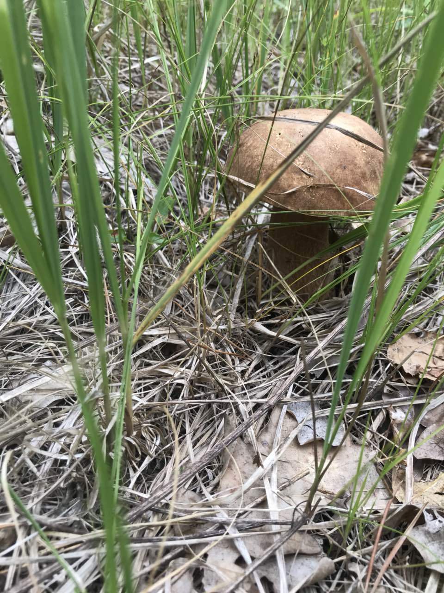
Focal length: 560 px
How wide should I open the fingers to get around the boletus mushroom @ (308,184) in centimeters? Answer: 10.7 centimeters.
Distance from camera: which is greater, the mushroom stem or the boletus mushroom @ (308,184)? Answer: The mushroom stem.
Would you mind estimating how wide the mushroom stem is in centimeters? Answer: 4.1 centimeters.
